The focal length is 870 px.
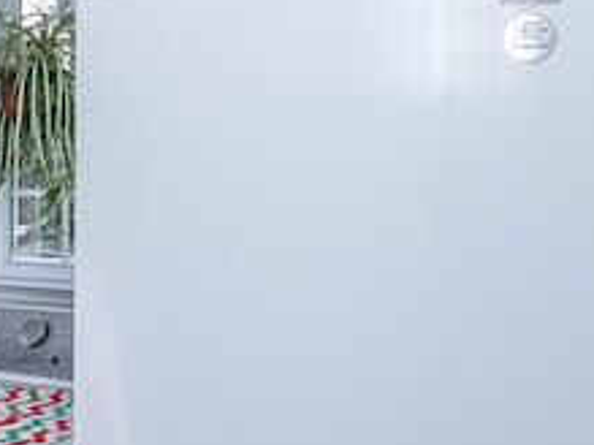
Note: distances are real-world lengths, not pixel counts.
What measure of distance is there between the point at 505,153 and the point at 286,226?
269mm

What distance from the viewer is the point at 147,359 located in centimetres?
119

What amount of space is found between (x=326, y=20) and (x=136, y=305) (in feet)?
1.50

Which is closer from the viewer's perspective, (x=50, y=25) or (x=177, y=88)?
(x=177, y=88)

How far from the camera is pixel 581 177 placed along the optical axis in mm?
1031

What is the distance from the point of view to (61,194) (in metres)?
2.06

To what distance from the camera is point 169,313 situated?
1180 millimetres

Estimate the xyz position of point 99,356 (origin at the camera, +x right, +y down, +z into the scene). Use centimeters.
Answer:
(-29, 19, 123)

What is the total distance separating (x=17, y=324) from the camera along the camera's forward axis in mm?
2025

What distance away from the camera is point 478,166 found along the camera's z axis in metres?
1.05

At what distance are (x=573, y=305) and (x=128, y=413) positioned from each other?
589 mm

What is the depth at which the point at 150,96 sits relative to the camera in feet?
3.90

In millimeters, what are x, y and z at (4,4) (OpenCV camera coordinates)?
(-815, -609, 2334)

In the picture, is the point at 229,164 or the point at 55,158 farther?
the point at 55,158

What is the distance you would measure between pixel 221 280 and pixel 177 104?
25cm

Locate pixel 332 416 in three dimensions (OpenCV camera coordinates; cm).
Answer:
(4, 24, 110)

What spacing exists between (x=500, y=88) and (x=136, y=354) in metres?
0.58

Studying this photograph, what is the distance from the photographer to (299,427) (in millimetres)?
1112

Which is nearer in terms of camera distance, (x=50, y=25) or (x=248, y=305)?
(x=248, y=305)

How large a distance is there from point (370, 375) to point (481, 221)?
0.73ft

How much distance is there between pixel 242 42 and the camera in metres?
1.14
